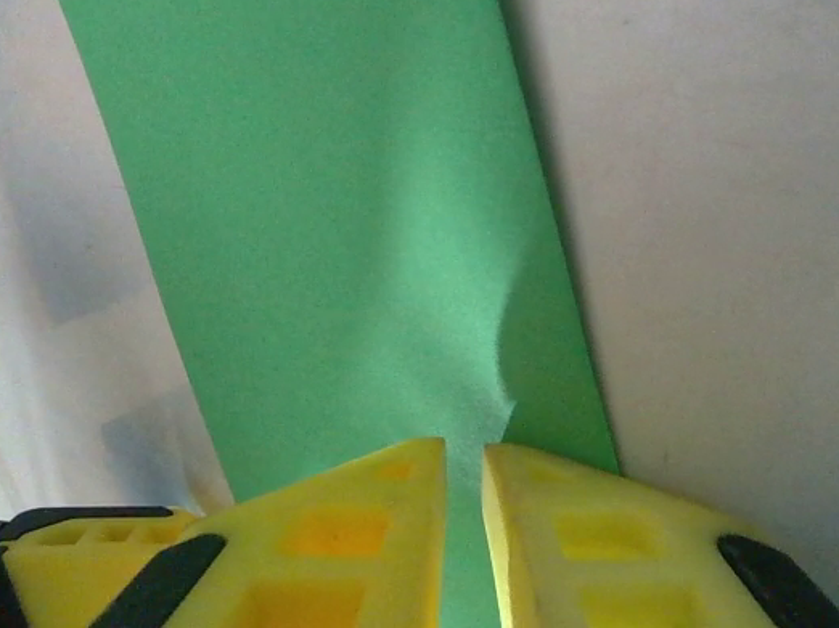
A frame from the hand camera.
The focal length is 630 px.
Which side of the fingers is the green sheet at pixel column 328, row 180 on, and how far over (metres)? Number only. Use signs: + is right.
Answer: -0.021
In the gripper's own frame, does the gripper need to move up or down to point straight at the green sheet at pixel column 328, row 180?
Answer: up
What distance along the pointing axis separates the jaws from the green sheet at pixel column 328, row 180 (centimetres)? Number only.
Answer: 1.5
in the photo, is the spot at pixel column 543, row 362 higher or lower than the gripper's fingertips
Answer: higher
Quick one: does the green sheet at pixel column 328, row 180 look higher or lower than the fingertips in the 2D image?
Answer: higher
